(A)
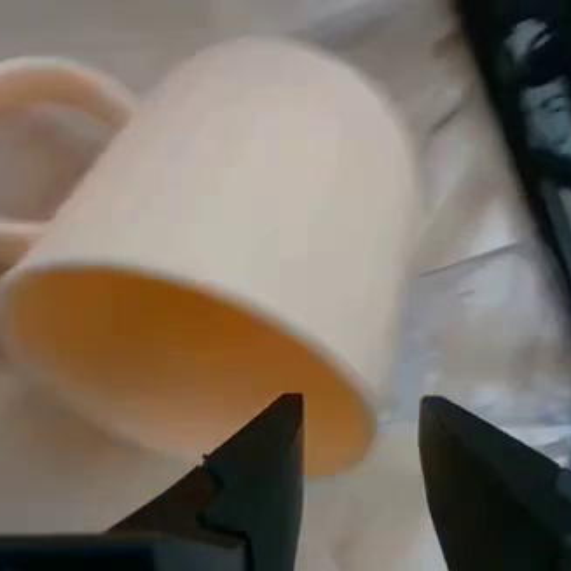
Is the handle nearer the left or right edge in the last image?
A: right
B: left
B
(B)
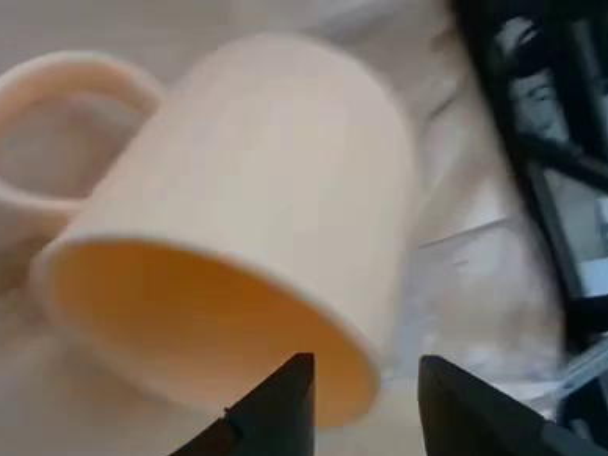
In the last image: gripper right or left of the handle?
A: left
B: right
B
